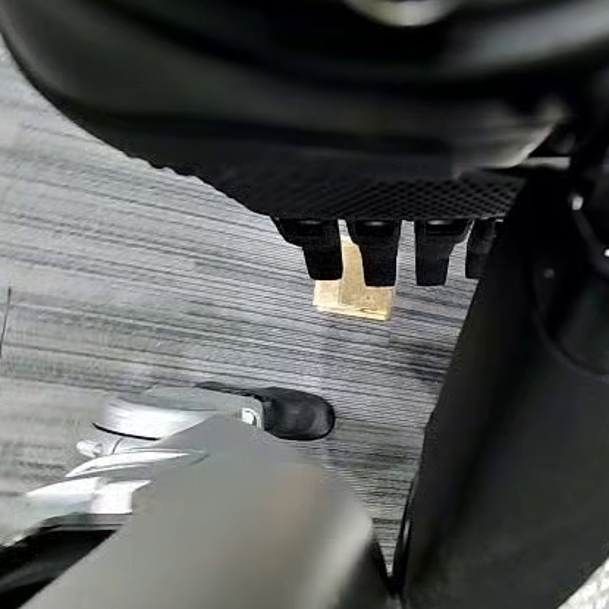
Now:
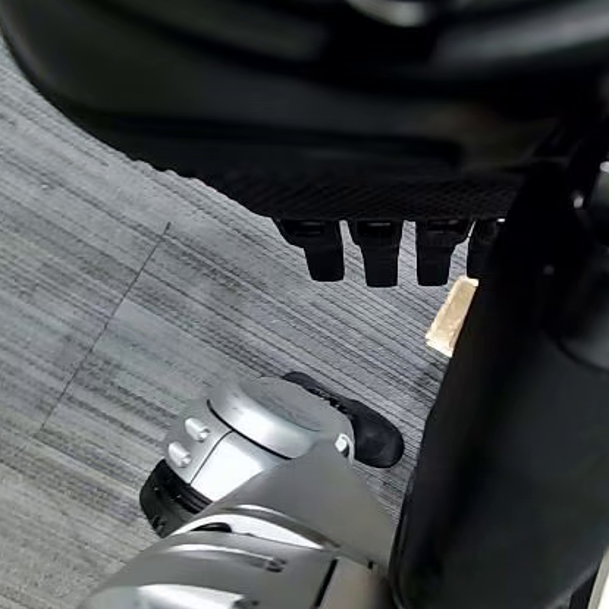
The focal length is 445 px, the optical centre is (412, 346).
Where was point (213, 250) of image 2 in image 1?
[66, 297]
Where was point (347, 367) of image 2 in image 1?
[249, 359]
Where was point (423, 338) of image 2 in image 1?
[311, 305]
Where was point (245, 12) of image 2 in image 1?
on the gripper
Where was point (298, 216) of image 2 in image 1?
on the gripper
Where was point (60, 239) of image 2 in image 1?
out of view
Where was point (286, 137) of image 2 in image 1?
on the gripper
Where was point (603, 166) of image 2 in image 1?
on the gripper
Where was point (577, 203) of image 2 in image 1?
on the gripper
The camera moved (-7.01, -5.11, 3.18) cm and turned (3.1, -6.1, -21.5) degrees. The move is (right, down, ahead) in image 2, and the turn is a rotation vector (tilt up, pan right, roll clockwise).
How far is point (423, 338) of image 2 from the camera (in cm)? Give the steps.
Same point in image 1: (311, 305)
Lens distortion: small
Without the rotation = (311, 305) rotated by (-3.1, 6.1, 21.5) degrees = (376, 304)
Shift in x = 376 - 423 = -47 px
Pixels from centre = 376 - 412 = -36 px
Depth = (focal length × move right - pixels from centre × move ahead) / shift = (445 × (-7.01) - (-36) × 3.18) / (-47) = (-3119.45 - (-114.48)) / (-47) = -3004.97 / (-47) = 63.9 cm
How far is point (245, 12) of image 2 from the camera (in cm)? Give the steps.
Same point in image 1: it moves with the camera, so can't triangulate
Depth by eye ≈ 3.9 cm
